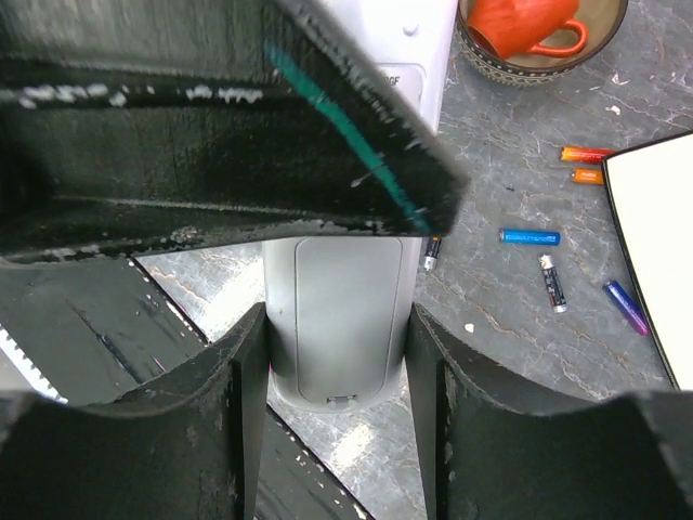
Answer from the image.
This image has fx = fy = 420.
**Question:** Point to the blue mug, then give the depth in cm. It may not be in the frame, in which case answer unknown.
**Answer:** unknown

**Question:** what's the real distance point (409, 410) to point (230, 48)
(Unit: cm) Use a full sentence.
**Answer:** The distance from point (409, 410) to point (230, 48) is 30.1 cm.

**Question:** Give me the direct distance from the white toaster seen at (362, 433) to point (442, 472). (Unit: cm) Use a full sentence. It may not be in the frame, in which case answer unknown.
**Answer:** unknown

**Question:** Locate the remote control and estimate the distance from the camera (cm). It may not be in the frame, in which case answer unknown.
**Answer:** (341, 294), 11.5 cm

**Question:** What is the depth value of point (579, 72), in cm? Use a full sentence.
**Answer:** The range from the camera to point (579, 72) is 33.0 cm.

